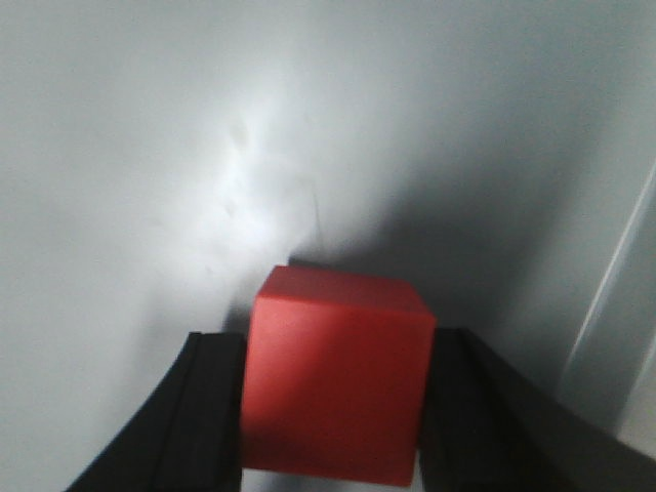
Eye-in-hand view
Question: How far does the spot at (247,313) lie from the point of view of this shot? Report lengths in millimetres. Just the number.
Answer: 136

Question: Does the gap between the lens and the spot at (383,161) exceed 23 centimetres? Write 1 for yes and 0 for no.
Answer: 0

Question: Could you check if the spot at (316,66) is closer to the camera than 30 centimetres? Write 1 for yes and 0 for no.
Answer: 1

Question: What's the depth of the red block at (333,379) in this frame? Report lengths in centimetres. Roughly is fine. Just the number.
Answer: 9

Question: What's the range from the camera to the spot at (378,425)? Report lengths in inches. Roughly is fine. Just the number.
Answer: 4

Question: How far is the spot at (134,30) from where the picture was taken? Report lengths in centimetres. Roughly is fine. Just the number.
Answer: 13

